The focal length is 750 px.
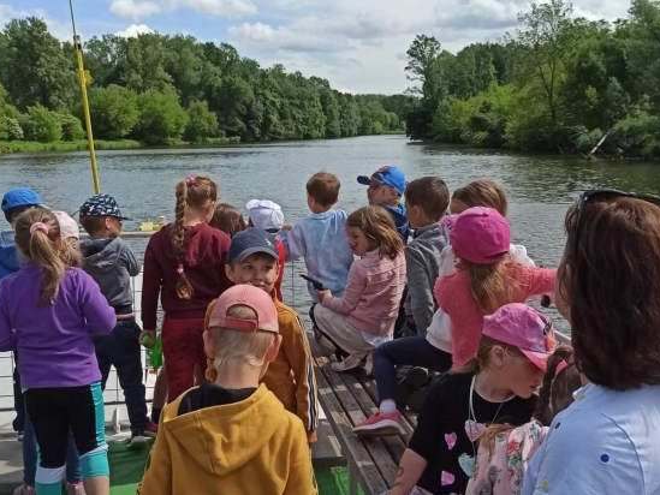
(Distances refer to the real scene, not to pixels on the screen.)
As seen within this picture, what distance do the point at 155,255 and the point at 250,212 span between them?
1.12m

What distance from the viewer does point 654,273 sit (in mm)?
1262

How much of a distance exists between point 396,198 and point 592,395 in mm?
3697

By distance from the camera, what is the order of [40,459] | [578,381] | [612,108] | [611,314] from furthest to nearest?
[612,108]
[40,459]
[578,381]
[611,314]

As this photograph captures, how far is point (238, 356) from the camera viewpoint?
216cm

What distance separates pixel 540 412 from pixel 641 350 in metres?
0.99

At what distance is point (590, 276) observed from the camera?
51.0 inches

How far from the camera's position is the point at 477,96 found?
76727 mm

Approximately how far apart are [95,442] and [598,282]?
2651 mm

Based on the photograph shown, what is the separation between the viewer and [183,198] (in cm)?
371

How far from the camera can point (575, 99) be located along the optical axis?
5444 cm

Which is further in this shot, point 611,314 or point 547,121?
point 547,121

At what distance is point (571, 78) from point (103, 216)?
5571 centimetres

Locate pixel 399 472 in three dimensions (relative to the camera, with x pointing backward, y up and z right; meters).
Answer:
(-2.53, -0.76, 0.23)

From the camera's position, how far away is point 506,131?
59133 millimetres

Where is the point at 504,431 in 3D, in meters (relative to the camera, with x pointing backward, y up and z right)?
(-2.09, -0.51, 0.48)

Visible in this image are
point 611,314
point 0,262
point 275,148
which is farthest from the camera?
point 275,148

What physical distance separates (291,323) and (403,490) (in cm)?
88

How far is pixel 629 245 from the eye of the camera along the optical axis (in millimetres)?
1274

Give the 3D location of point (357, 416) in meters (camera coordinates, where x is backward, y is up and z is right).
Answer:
(-3.69, -0.83, 0.13)

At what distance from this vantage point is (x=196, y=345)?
12.6 ft

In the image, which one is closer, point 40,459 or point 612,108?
point 40,459

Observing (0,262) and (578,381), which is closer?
(578,381)
